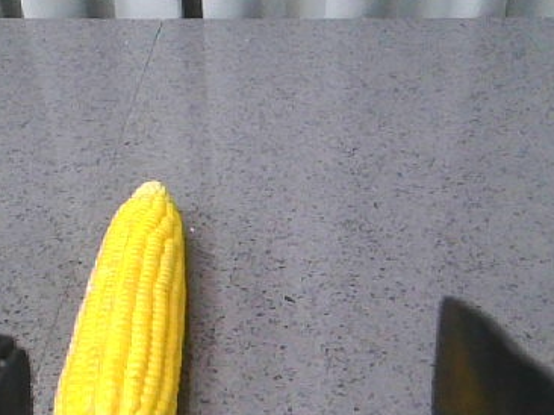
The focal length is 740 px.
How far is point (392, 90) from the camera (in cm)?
57.0
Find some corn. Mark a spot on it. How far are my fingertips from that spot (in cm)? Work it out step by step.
Where the fingertips would meet: pixel (241, 384), depth: about 11.7 cm
Corn: pixel (114, 412), depth: about 29.6 cm
Forward = object depth - fingertip depth = 29.6 - 11.7 = 17.9 cm
Right of the fingertips: about -4.6 cm
Down from the fingertips: about 6.0 cm
Straight-line distance = sqrt(forward^2 + right^2 + down^2) = sqrt(17.9^2 + (-4.6)^2 + 6.0^2) = 19.4 cm
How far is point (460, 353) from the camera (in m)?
0.10
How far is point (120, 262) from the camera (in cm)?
35.9
